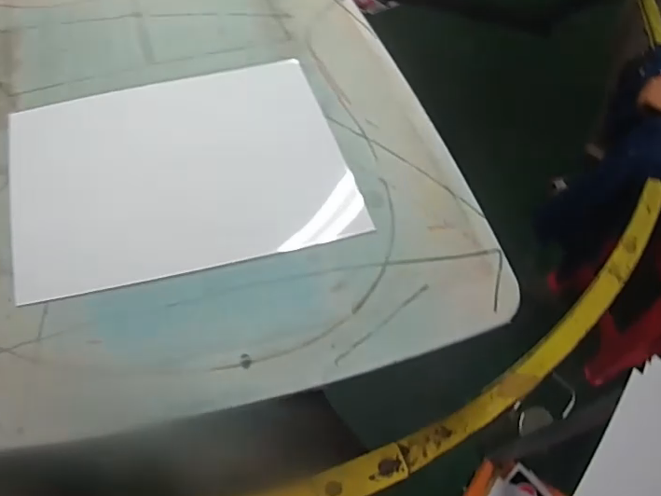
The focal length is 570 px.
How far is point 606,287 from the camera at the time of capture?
759 millimetres

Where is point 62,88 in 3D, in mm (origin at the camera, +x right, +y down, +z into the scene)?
(-311, -187, 601)

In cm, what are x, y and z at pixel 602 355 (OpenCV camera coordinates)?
(74.2, 29.6, 140.2)

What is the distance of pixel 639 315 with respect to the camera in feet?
4.190

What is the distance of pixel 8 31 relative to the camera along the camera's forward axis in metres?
0.647

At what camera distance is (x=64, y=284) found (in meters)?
0.480

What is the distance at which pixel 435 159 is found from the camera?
0.624 meters

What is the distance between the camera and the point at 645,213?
0.861 meters

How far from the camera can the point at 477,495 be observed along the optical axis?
114.7 cm

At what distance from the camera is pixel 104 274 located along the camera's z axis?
49.1 centimetres

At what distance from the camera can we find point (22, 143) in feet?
1.801
